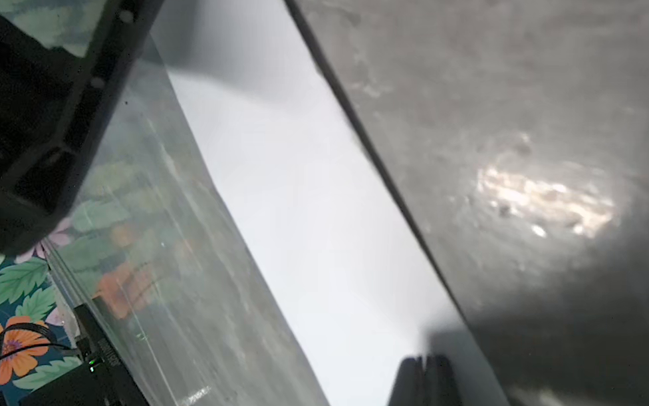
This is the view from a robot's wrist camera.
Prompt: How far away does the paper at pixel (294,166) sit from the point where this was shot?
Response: 108mm

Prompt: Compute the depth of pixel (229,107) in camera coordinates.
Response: 123mm

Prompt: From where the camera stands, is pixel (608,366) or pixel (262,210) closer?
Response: pixel (608,366)

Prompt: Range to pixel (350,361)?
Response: 122mm

